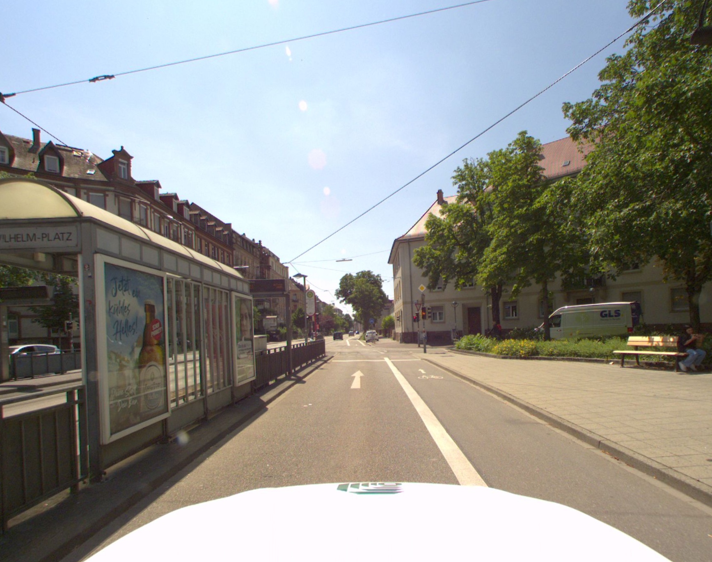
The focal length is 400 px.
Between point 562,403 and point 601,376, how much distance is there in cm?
345

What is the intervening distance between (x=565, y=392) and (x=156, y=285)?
789 cm

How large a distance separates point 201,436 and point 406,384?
6581 mm

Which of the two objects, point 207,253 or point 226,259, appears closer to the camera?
point 207,253

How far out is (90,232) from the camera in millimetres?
4048

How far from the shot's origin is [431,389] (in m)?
9.79

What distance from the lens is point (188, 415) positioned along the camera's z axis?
5.76m

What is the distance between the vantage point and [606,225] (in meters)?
11.2

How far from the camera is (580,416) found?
5.99 meters

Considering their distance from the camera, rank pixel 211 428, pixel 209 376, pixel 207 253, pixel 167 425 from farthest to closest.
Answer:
pixel 207 253 → pixel 209 376 → pixel 211 428 → pixel 167 425

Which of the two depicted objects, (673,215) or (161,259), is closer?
(161,259)

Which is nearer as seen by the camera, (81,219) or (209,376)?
(81,219)

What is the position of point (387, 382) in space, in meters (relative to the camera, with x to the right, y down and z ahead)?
(0.94, 3.00, 11.61)

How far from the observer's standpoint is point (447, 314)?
38.1 metres

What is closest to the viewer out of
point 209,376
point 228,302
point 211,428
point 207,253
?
point 211,428

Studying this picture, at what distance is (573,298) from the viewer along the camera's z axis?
105 feet

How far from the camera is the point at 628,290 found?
29397 millimetres

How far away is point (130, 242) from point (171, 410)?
2158 mm

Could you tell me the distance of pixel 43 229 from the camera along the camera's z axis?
13.2ft

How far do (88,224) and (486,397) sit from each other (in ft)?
25.2

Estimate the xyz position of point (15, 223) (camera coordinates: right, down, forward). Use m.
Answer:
(-3.50, -0.56, 4.29)

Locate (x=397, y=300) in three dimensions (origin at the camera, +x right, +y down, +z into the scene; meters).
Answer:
(4.90, 2.33, 46.65)

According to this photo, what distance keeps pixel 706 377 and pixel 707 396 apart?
2124mm
